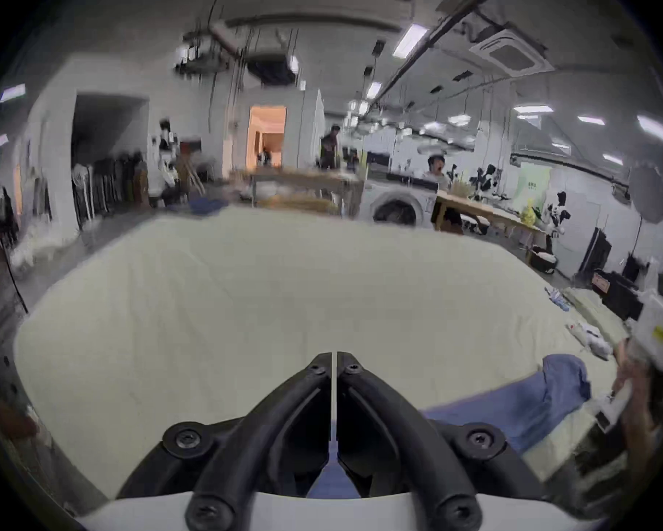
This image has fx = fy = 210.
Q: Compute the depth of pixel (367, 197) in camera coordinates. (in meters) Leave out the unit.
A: 1.42
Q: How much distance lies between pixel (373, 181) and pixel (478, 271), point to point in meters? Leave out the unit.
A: 0.96
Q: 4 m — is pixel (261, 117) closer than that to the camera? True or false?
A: False.
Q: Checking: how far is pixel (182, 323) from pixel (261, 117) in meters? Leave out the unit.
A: 6.85
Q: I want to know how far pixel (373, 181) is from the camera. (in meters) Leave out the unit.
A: 1.36
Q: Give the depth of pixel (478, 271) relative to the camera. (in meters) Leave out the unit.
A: 0.67
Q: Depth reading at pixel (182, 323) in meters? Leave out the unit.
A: 0.29
